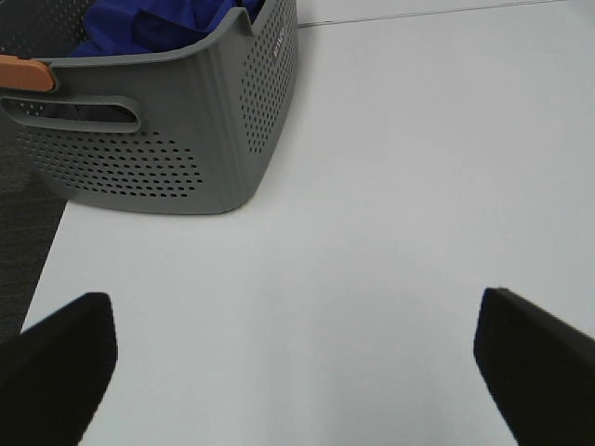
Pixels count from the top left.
Along the camera's viewing axis, the grey basket seen at (187, 120) is 36.0 cm out.
From the viewpoint of this photo, the towel seen at (158, 19) is 48.3 cm away.
The spot at (402, 151) sits 50.6 cm from the camera.
The range from the camera to the spot at (171, 82) is 32.8 cm.
